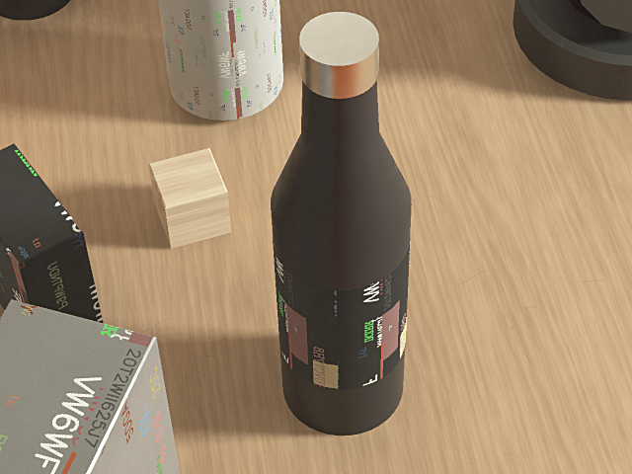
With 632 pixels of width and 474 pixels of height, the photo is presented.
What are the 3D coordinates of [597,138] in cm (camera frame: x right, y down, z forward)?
(16.0, -5.6, 83.4)

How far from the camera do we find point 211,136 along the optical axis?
84.1 cm

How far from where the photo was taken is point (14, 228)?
26.94 inches

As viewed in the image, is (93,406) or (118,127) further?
(118,127)

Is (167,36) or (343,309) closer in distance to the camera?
(343,309)

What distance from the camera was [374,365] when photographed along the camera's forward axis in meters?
0.672

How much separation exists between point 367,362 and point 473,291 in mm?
118

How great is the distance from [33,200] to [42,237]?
0.078 ft

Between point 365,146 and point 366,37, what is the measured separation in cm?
4.8

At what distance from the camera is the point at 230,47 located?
79.9 cm

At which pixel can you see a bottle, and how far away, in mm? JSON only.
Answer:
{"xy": [341, 240], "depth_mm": 601}

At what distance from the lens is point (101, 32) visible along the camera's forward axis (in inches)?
35.44

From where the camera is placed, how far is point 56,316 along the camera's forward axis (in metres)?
0.534

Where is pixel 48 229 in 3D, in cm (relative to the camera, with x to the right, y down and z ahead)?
(-12.4, -0.3, 68.3)

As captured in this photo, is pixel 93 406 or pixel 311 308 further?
pixel 311 308

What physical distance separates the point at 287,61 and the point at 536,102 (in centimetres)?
15.0

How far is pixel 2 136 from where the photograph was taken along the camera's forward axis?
33.26 inches

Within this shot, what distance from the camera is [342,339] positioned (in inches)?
25.58
